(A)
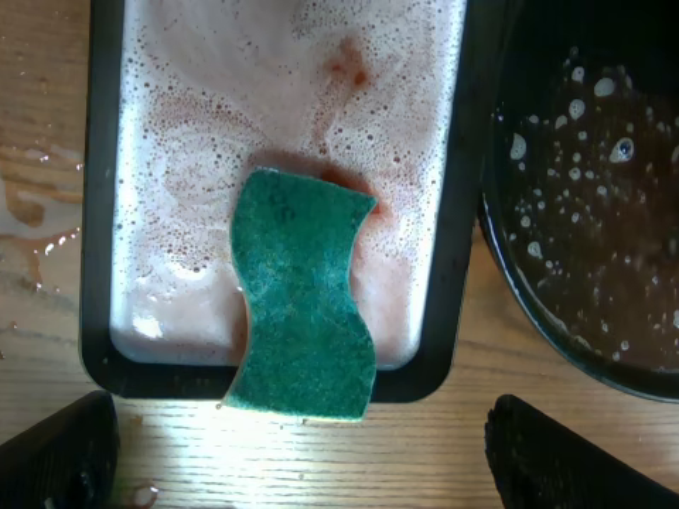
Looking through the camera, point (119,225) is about 22.9 centimeters away.
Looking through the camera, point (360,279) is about 26.4 centimeters away.
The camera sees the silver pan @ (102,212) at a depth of 22.3 centimeters.
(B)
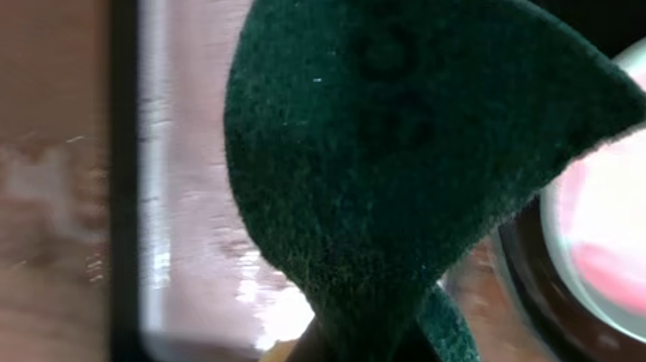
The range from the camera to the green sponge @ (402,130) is 7.1 centimeters.
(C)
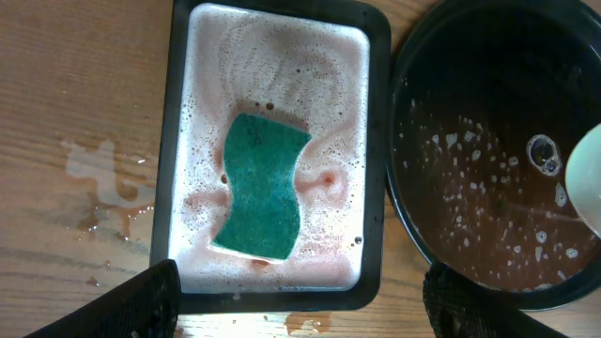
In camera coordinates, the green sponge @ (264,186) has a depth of 26.8 centimeters.
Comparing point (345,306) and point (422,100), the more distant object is point (422,100).
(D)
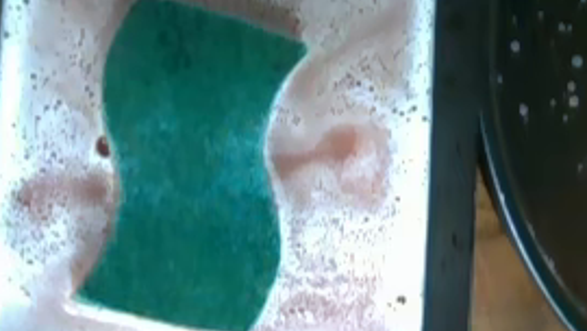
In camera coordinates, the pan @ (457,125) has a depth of 29.9 centimeters.
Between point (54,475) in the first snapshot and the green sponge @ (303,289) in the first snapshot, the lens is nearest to point (54,475) in the first snapshot.
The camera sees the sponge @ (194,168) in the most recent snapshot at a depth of 26.5 centimeters.
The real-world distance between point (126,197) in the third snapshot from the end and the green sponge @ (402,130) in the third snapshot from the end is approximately 24.4 centimeters.
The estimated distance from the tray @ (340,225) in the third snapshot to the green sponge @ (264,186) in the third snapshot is 8.3 centimeters.
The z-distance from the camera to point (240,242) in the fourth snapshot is 27.4 centimeters.
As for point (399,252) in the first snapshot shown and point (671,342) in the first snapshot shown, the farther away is point (671,342) in the first snapshot shown.
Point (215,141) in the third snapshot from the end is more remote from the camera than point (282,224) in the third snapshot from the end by 18.9 centimeters.
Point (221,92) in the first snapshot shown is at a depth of 23.3 centimeters.
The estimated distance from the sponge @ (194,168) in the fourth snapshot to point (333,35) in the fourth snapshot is 8.2 centimeters.
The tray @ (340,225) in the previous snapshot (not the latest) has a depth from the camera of 29.1 centimeters.
